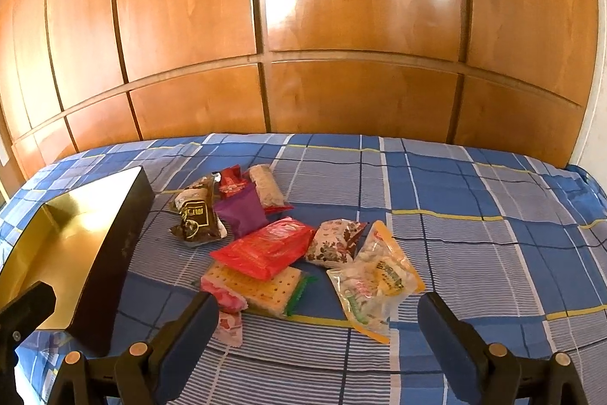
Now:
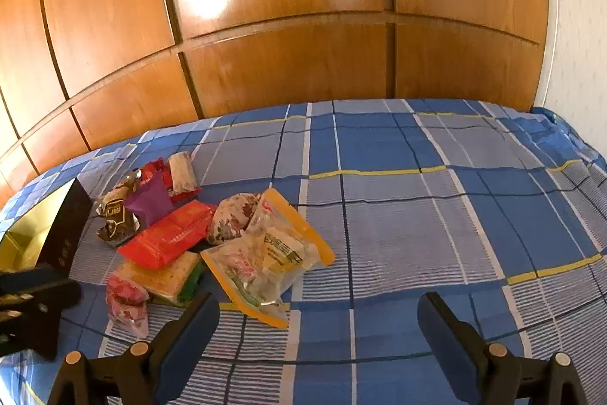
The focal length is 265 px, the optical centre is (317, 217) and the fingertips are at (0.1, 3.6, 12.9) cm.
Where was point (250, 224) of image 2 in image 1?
[361, 250]
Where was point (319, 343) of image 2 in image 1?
[417, 356]
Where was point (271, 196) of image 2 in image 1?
[380, 228]
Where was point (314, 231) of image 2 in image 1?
[408, 262]
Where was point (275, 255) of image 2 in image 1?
[388, 280]
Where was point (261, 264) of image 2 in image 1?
[376, 288]
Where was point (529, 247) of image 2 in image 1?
[563, 291]
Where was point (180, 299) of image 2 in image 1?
[286, 312]
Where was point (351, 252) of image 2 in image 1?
[435, 284]
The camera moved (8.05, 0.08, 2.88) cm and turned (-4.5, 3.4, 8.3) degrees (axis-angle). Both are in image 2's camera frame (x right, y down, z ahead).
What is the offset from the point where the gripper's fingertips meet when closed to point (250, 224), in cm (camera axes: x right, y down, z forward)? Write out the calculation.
In image 1: (361, 250)
Lens distortion: small
Corrected for the turn = (361, 250) rotated by (4.5, -3.4, -8.3) degrees = (348, 223)
Parallax in x = 348 - 250 = 98 px
Pixels from centre = 348 - 317 = 31 px
Depth = (focal length * move right - pixels from centre * move ahead) / parallax = (265 * 8.05 - 31 * 2.88) / 98 = (2133.25 - 89.28) / 98 = 2043.97 / 98 = 20.9 cm
Right of the camera ≈ -5.4 cm
Down from the camera ≈ 0.6 cm
From the fingertips = (right, down, depth) - fingertips = (-5.4, 0.6, 20.9) - (0.1, 3.6, 12.9) = (-5.5, -3.0, 8.0) cm
Between the fingers? no
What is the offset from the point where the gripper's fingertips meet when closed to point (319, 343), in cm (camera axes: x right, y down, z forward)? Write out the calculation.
In image 1: (417, 356)
Lens distortion: too large to triangulate
Depth by eye ≈ 16.3 cm
Right of the camera ≈ 0.1 cm
Down from the camera ≈ 8.4 cm
From the fingertips = (right, down, depth) - fingertips = (0.1, 8.4, 16.3) - (0.1, 3.6, 12.9) = (0.0, 4.8, 3.4) cm
Between the fingers? no
